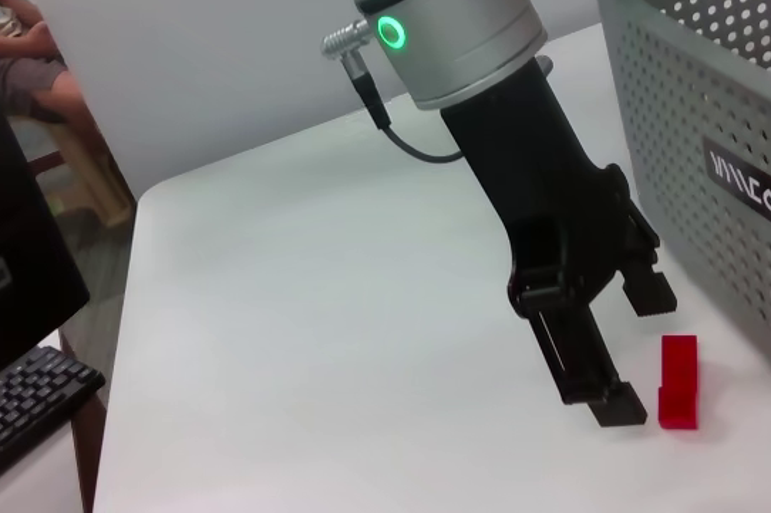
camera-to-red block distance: 38.6 centimetres
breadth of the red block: 1.5 centimetres
